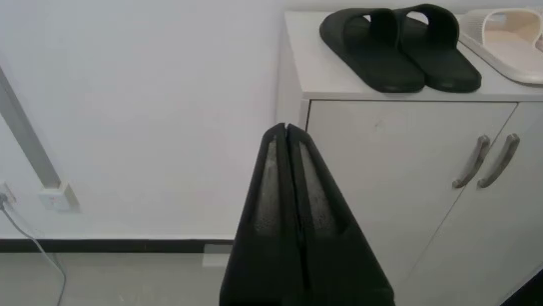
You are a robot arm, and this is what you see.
Query: Is the black slippers at pixel column 400, row 50 farther from the camera than the spot at pixel column 523, row 245, or is it the other way around?
Result: the spot at pixel column 523, row 245
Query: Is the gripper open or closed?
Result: Closed
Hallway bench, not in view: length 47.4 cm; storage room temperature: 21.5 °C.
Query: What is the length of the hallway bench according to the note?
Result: The hallway bench is 47.4 cm long.
Query: Compare the depth of the spot at pixel column 444, row 104 and the spot at pixel column 182, row 33. Which is farther?
Result: the spot at pixel column 182, row 33
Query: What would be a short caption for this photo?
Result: Slippers on a white cabinet
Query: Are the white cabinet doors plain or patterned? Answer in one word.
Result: Plain
